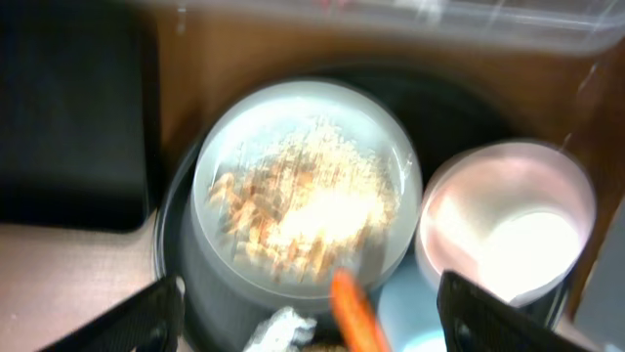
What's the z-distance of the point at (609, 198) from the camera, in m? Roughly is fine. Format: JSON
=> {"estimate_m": 0.27}
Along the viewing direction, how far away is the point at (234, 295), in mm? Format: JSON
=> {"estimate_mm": 307}
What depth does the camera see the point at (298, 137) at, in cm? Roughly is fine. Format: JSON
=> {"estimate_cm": 27}
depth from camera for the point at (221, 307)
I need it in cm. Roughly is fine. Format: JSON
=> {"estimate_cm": 31}
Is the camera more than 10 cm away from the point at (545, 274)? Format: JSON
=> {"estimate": true}
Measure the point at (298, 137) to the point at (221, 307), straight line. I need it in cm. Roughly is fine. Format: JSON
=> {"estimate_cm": 18}
